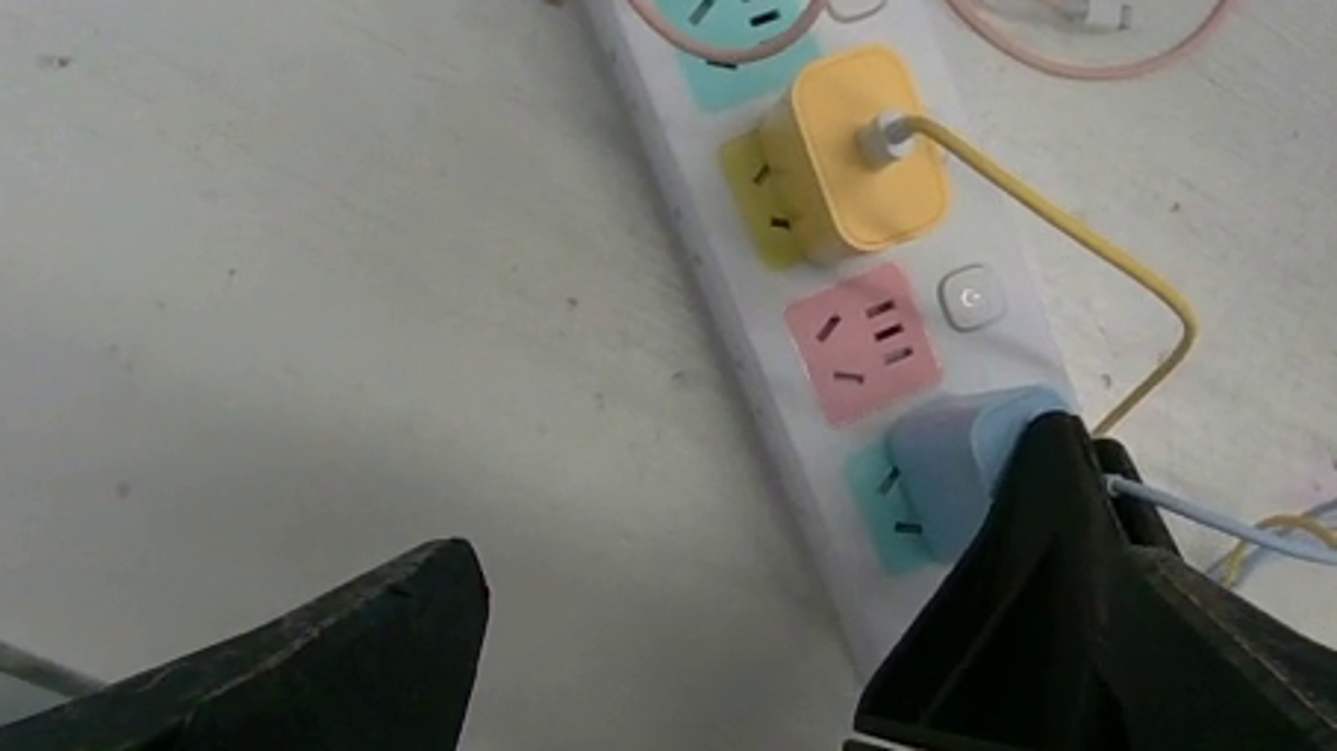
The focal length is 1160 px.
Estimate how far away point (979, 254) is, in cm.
31.7
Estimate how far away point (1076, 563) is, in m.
0.22
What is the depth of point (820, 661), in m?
0.33
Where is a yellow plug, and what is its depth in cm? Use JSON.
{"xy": [858, 204], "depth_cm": 27.5}
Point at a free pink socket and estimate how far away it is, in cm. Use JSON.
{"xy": [864, 343], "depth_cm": 31.2}
